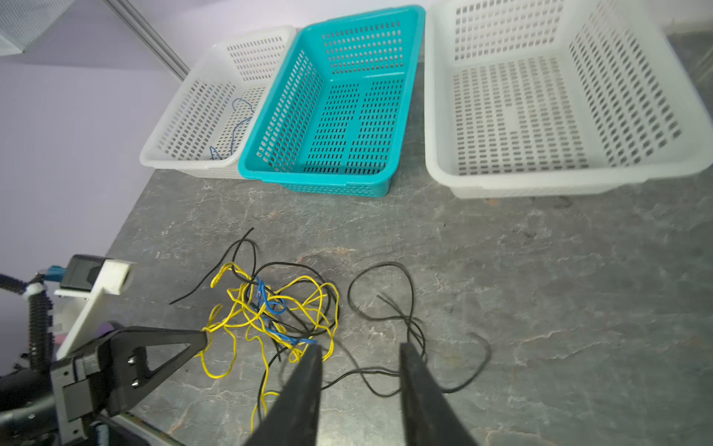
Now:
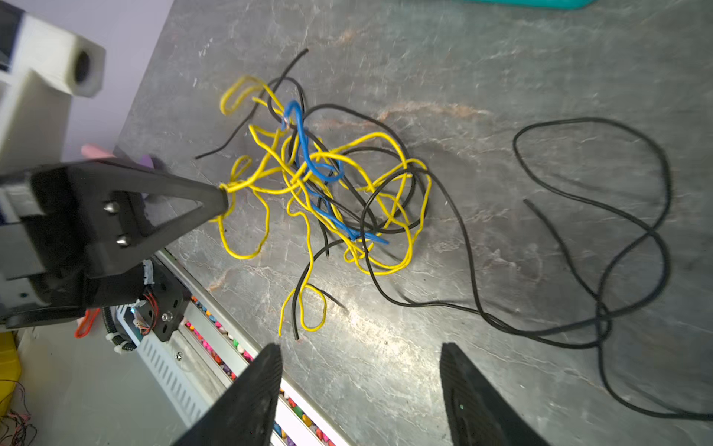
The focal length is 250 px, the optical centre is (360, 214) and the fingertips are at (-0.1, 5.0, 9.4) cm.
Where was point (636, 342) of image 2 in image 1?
[442, 359]
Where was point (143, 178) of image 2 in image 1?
[152, 335]
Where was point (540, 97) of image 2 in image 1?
[376, 239]
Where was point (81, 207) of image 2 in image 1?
[113, 364]
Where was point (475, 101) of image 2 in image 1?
[347, 244]
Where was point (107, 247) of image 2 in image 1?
[125, 390]
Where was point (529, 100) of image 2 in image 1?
[372, 240]
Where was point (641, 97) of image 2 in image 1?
[415, 233]
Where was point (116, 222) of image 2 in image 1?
[133, 369]
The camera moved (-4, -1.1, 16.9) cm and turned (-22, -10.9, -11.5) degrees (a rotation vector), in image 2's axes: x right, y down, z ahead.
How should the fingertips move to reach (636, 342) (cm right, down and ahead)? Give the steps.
In image 1: (442, 359)
Lens distortion: small
Without the rotation = (442, 359) rotated by (22, 10.9, 11.5) degrees = (462, 272)
Shift in x = 462 - 636 = -174 px
Pixels from centre = 462 - 360 = 102 px
Depth = (focal length * move right - pixels from centre * move ahead) / shift = (250 * (-4) - 102 * 16.9) / (-174) = (-1000 - 1723.8) / (-174) = -2723.8 / (-174) = 15.7 cm
Right of the camera ≈ 17.3 cm
Down from the camera ≈ 7.5 cm
From the fingertips = (right, down, depth) - fingertips = (17.3, 7.5, 15.7) - (-0.1, 5.0, 9.4) = (17.4, 2.5, 6.3) cm
Would the fingertips close on that exact spot? no
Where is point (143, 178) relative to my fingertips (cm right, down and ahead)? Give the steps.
In image 1: (152, 335)
Lens distortion: small
Without the rotation = (152, 335) rotated by (22, 10.9, 11.5) degrees = (225, 193)
Shift in x = 225 - 143 = 82 px
Pixels from centre = 225 - 360 = -135 px
Depth = (focal length * move right - pixels from centre * move ahead) / shift = (250 * (-4) - (-135) * 16.9) / 82 = (-1000 - (-2281.5)) / 82 = 1281.5 / 82 = 15.6 cm
Right of the camera ≈ -13.6 cm
Down from the camera ≈ -2.1 cm
From the fingertips = (right, down, depth) - fingertips = (-13.6, -2.1, 15.6) - (-0.1, 5.0, 9.4) = (-13.5, -7.1, 6.2) cm
Would the fingertips close on that exact spot? no
